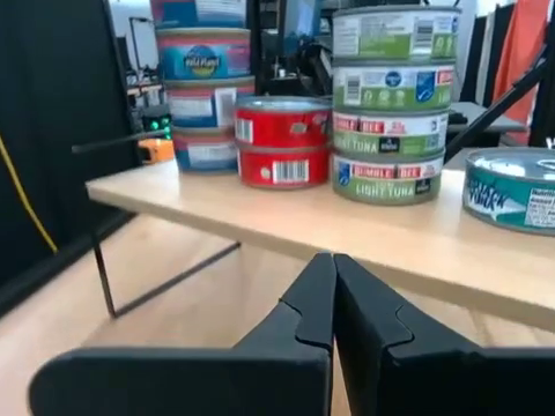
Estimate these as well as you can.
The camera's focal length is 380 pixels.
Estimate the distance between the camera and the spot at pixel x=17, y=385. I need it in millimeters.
336

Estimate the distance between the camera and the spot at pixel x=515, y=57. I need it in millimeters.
2905

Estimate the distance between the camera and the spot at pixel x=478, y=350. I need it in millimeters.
35

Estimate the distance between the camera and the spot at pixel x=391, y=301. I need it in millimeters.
74

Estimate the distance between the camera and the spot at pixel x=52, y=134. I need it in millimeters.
1544

